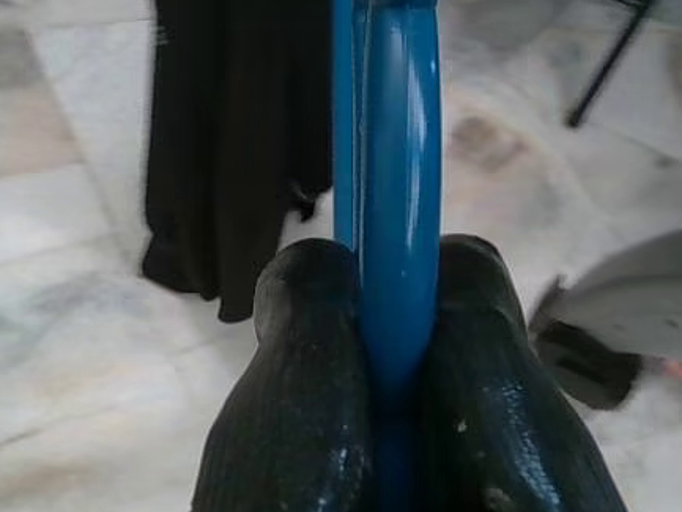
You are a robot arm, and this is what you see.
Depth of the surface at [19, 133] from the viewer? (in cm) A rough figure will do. 85cm
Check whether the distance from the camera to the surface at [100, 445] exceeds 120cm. no
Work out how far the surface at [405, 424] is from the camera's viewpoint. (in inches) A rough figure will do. 3in
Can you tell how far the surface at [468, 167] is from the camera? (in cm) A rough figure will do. 91cm
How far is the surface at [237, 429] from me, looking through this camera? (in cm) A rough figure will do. 6cm
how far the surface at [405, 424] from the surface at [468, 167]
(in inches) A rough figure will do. 34in
